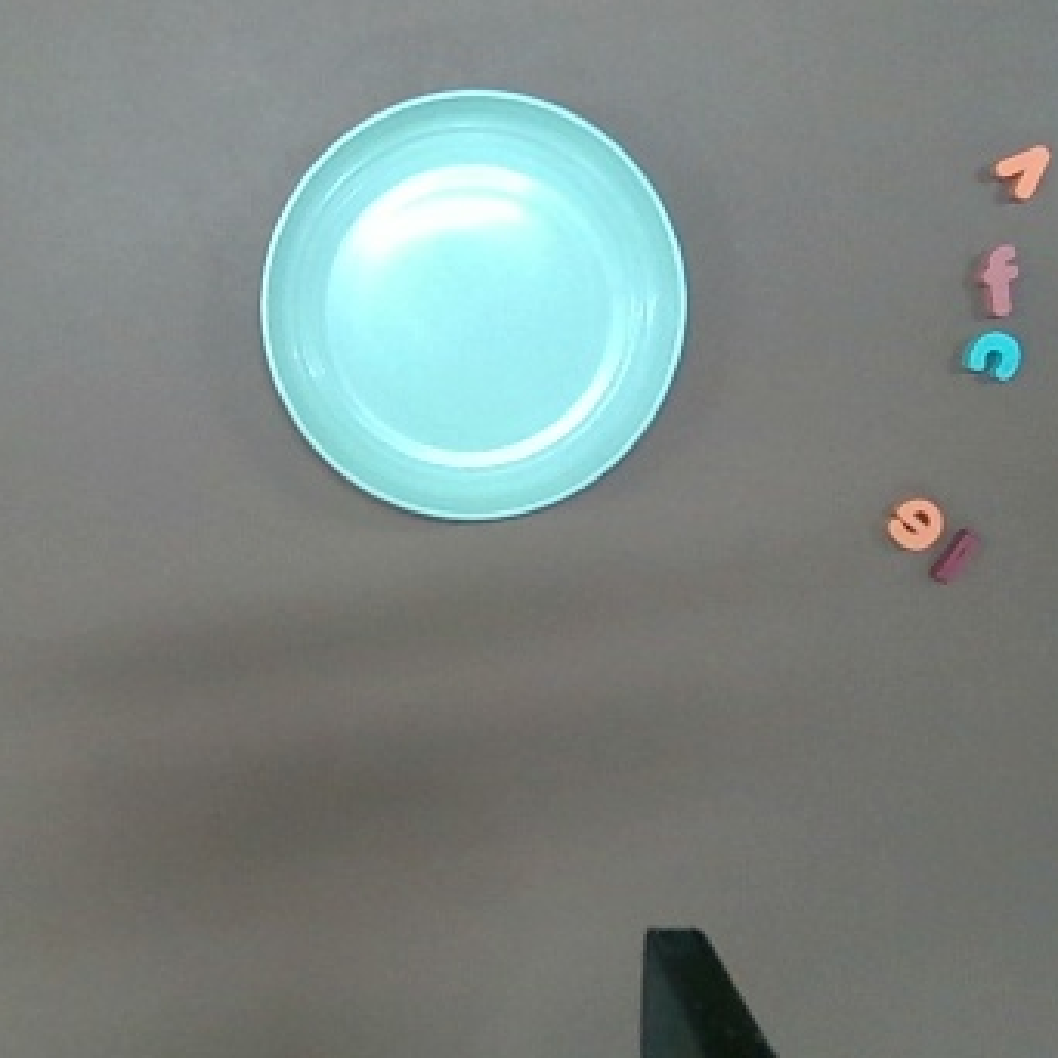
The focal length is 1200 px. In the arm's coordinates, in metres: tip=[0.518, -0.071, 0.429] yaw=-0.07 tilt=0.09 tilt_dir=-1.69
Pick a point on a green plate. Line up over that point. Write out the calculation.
Green plate: at (471, 304)
Where the gripper would land: (350, 481)
Offset right in the image ~ 0.059 m
Offset up in the image ~ 0.081 m
Image right, in the arm's axes = (cos(yaw), sin(yaw)) = (cos(-0.07), sin(-0.07)) = (0.998, -0.070)
Image up, in the arm's axes = (-sin(yaw), cos(yaw)) = (0.070, 0.998)
Move = offset right * image right + offset up * image up = 0.059 * (0.998, -0.070) + 0.081 * (0.070, 0.998) = (0.065, 0.077) m
Target = tip + move = (0.518, -0.071) + (0.065, 0.077) = (0.583, 0.006) m
Length of the move = sqrt(0.065**2 + 0.077**2) = 0.101 m
Lined up to begin with (within 0.02 m)? 0.101 >= 0.02, so no
